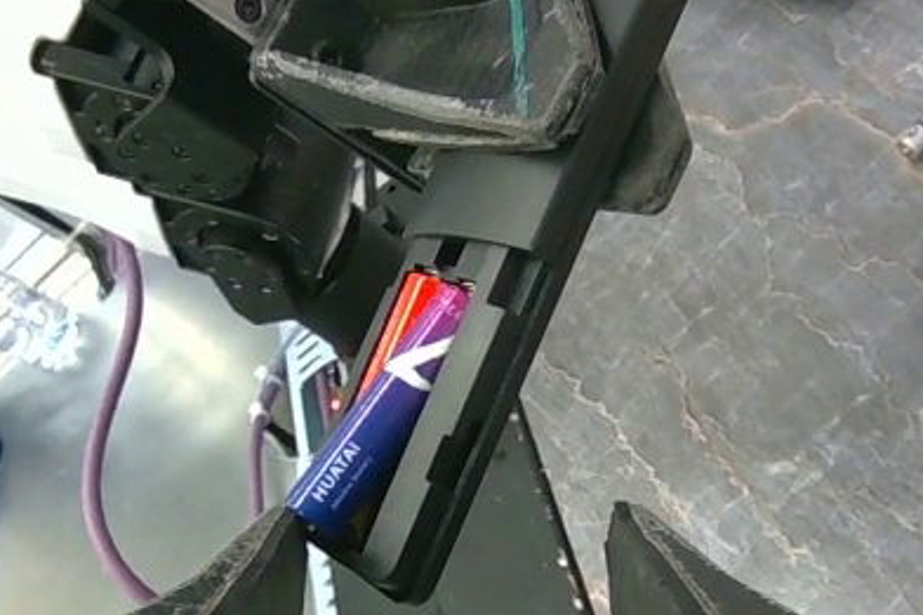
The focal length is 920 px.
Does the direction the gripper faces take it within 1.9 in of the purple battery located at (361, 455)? yes
